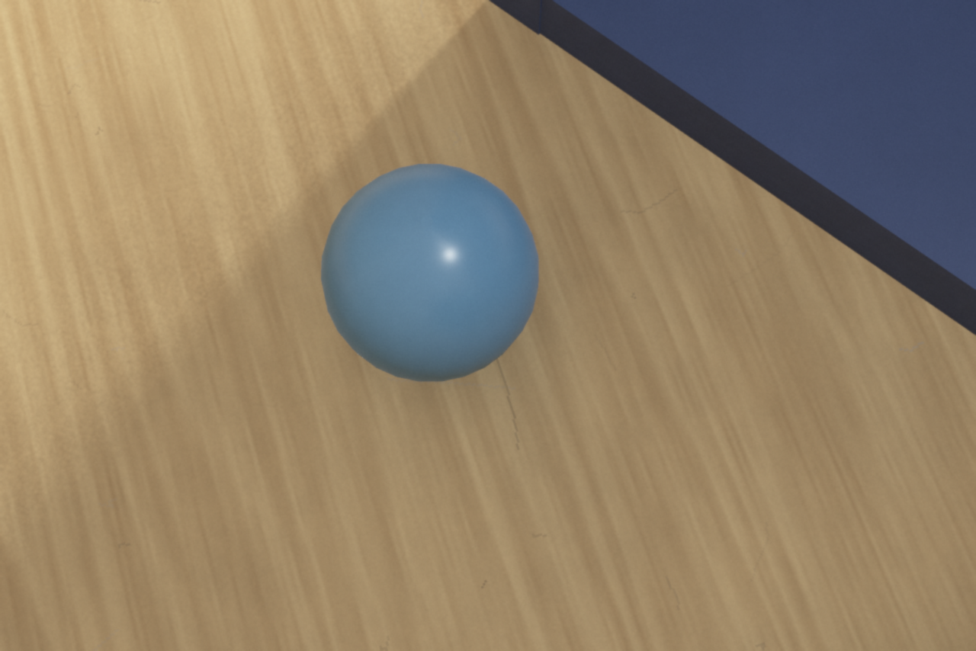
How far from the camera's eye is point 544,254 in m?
0.332

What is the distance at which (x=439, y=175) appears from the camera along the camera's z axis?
295mm

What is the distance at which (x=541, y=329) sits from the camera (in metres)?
0.325

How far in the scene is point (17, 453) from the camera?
31.3 cm

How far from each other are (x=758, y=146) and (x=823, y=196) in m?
0.017

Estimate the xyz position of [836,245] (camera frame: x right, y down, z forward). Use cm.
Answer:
(7.5, -1.7, 33.3)

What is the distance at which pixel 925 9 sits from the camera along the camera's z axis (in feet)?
1.115

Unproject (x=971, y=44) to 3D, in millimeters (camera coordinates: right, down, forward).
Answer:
(104, -61, 336)

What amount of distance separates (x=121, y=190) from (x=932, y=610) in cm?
18.9

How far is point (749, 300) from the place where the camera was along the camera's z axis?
32.8cm

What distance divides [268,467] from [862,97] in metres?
0.147

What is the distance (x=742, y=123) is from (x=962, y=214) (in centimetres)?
4.9

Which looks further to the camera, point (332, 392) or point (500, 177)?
point (500, 177)

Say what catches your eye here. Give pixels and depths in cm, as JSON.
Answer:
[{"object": "ball", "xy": [430, 272], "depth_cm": 28.5}]

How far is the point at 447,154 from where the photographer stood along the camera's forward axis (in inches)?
13.47

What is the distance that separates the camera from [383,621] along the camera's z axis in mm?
300

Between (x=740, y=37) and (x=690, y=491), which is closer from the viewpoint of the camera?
(x=690, y=491)

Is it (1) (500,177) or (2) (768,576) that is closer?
(2) (768,576)
